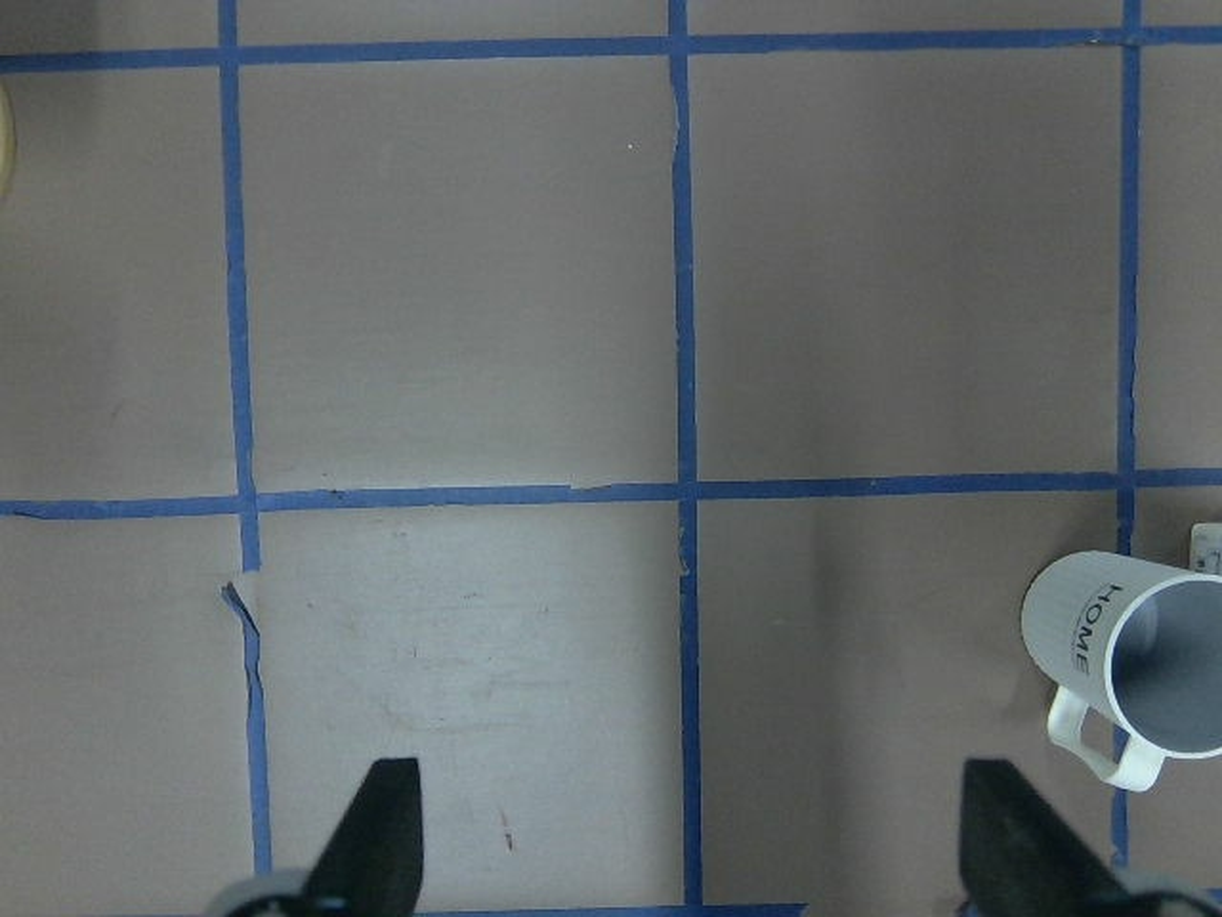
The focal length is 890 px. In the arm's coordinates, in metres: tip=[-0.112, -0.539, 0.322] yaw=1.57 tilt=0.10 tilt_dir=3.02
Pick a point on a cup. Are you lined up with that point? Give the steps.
Cup: at (1137, 660)
Where the gripper would land: (637, 561)
Gap right in the image ~ 0.271 m
Gap up in the image ~ -0.060 m
Image right, in the arm's axes = (cos(yaw), sin(yaw)) = (cos(1.57), sin(1.57)) = (0.001, 1.000)
Image up, in the arm's axes = (-sin(yaw), cos(yaw)) = (-1.000, 0.001)
Move = gap right * image right + gap up * image up = 0.271 * (0.001, 1.000) + (-0.060) * (-1.000, 0.001) = (0.060, 0.271) m
Target = tip + move = (-0.112, -0.539) + (0.060, 0.271) = (-0.052, -0.268) m
Length of the move = sqrt(0.060**2 + 0.271**2) = 0.278 m
Lined up (within 0.02 m)? 0.278 >= 0.02, so no
